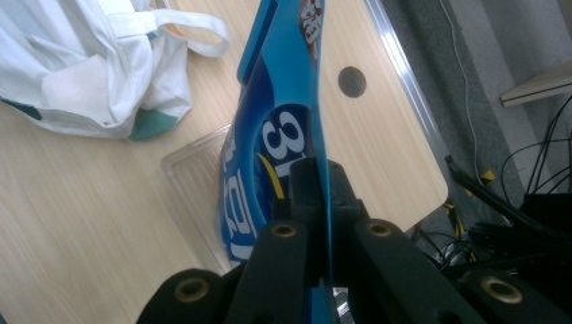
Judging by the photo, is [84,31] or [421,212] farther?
[421,212]

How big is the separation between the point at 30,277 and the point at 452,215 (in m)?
1.364

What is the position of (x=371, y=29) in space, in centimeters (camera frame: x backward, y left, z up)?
(-46.7, -13.9, 21.5)

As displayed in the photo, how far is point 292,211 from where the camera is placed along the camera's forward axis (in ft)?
0.272

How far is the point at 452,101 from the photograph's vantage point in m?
1.305

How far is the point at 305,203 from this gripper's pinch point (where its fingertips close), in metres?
0.029

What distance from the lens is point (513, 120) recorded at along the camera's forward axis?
1412 millimetres

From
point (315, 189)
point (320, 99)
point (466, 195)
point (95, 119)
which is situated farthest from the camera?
point (466, 195)

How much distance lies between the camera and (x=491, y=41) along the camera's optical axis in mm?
1397

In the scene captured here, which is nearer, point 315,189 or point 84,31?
point 315,189

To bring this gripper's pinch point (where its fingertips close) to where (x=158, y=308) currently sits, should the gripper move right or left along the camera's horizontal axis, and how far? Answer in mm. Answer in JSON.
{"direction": "left", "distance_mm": 31}

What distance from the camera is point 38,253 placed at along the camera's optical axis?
32.2cm

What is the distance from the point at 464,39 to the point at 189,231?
4.980ft

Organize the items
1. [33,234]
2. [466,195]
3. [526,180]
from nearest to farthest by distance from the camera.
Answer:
[33,234] → [466,195] → [526,180]

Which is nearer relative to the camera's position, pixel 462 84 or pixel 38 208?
pixel 38 208

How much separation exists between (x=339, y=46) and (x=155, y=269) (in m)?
0.403

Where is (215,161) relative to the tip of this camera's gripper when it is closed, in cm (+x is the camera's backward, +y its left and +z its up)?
(-27.2, 10.0, 1.1)

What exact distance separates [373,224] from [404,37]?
4.543ft

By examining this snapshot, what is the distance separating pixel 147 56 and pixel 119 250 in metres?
0.226

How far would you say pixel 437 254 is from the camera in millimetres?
1201

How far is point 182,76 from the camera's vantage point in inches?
13.85

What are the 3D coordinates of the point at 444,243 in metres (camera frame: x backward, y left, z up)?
(-1.223, -0.671, -0.338)

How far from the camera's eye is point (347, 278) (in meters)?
0.080

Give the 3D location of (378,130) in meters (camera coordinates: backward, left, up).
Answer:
(-0.461, -0.147, 0.052)

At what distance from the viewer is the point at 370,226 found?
0.074 metres

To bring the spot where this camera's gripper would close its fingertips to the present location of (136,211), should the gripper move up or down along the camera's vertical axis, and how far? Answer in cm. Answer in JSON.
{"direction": "down", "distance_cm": 5.0}

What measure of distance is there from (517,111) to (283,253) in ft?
5.891
